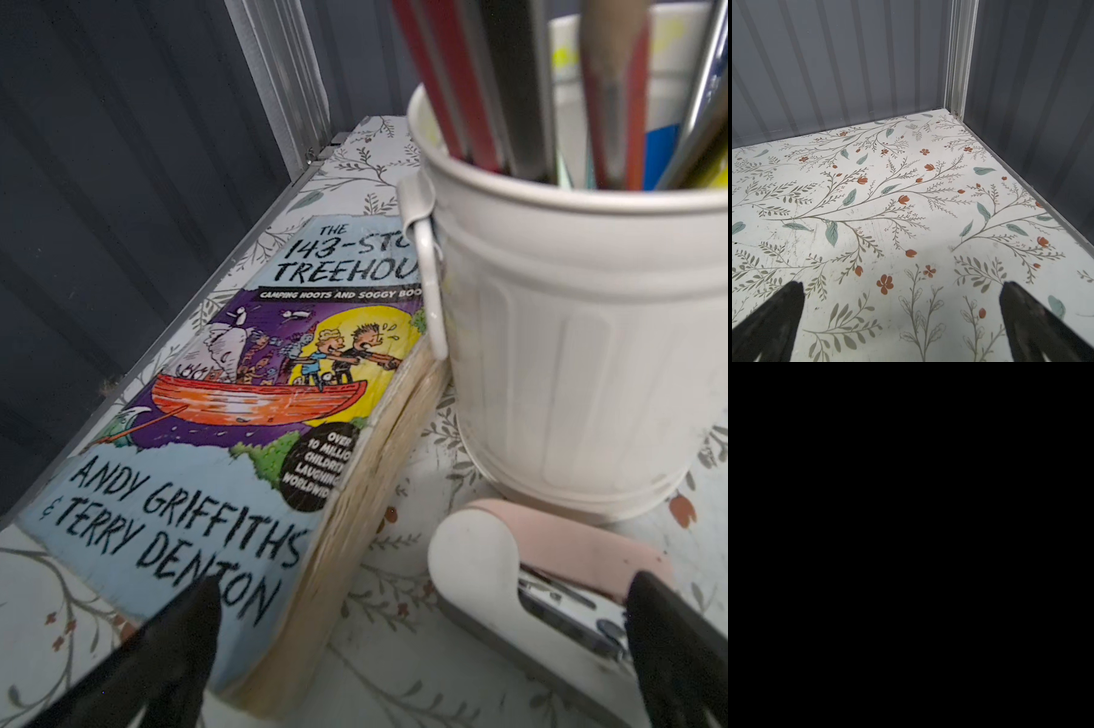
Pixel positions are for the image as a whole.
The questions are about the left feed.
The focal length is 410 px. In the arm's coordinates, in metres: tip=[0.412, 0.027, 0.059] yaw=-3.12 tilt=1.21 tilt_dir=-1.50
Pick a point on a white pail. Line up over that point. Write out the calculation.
White pail: pixel (626, 328)
Going straight down, the gripper lands at: (439, 644)
Offset right in the image ≈ 0.047 m
Offset up in the image ≈ 0.030 m
Image right, in the arm's axes = (cos(yaw), sin(yaw)) = (cos(-3.12), sin(-3.12)) = (-1.000, -0.022)
Image up, in the arm's axes = (-sin(yaw), cos(yaw)) = (0.022, -1.000)
Move = offset right · image right + offset up · image up = 0.047 · (-1.000, -0.022) + 0.030 · (0.022, -1.000) = (-0.046, -0.031) m
Target = tip + move = (0.412, 0.027) + (-0.046, -0.031) = (0.366, -0.004) m
Length of the move = √((-0.046)² + (-0.031)²) = 0.055 m
Lined up before moving (within 0.02 m)? 0.055 ≥ 0.02, so no
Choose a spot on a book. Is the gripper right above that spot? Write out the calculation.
Book: pixel (243, 404)
Going straight down, the gripper lands at: (439, 644)
Offset right in the image ≈ -0.073 m
Offset up in the image ≈ 0.075 m
Image right, in the arm's axes = (cos(yaw), sin(yaw)) = (cos(-3.12), sin(-3.12)) = (-1.000, -0.022)
Image up, in the arm's axes = (-sin(yaw), cos(yaw)) = (0.022, -1.000)
Move = offset right · image right + offset up · image up = -0.073 · (-1.000, -0.022) + 0.075 · (0.022, -1.000) = (0.075, -0.073) m
Target = tip + move = (0.412, 0.027) + (0.075, -0.073) = (0.487, -0.046) m
Length of the move = √(0.075² + (-0.073)²) = 0.105 m
Lined up (within 0.02 m)? 0.105 ≥ 0.02, so no
